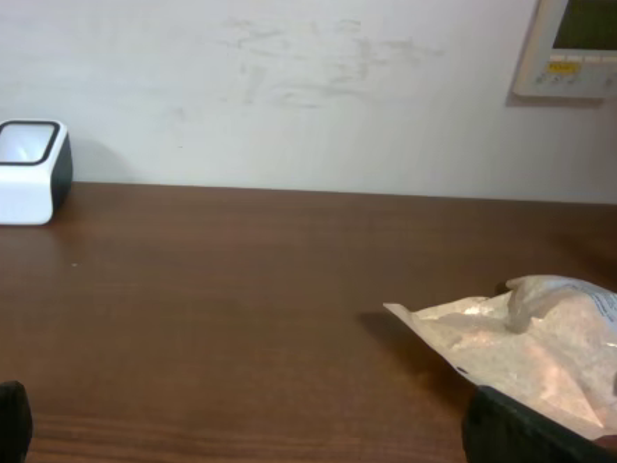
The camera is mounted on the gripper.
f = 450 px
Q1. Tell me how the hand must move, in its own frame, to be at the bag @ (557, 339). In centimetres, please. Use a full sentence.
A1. The gripper should go 23.1 cm right, 13.3 cm down and 20.3 cm forward.

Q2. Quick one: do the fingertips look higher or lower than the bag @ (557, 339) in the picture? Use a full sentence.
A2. In the picture, the fingertips appear lower than the bag @ (557, 339).

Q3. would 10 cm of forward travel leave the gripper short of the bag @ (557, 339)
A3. yes

